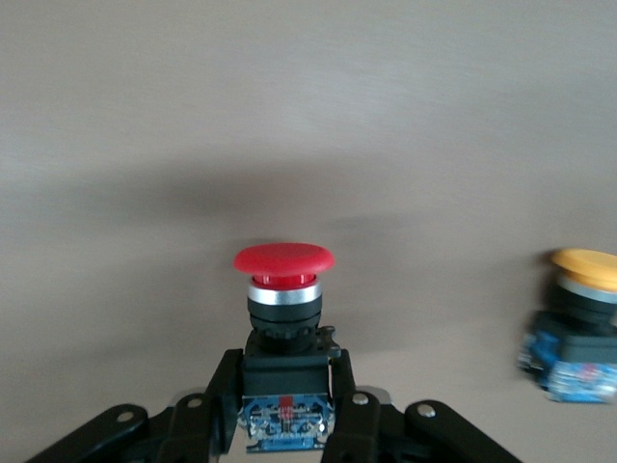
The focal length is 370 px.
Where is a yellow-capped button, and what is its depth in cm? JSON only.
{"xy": [592, 269], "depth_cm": 18.6}
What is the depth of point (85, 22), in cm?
16.5
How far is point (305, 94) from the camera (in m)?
0.18
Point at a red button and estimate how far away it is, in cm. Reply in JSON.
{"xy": [280, 265], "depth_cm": 13.9}
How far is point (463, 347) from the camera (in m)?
0.22
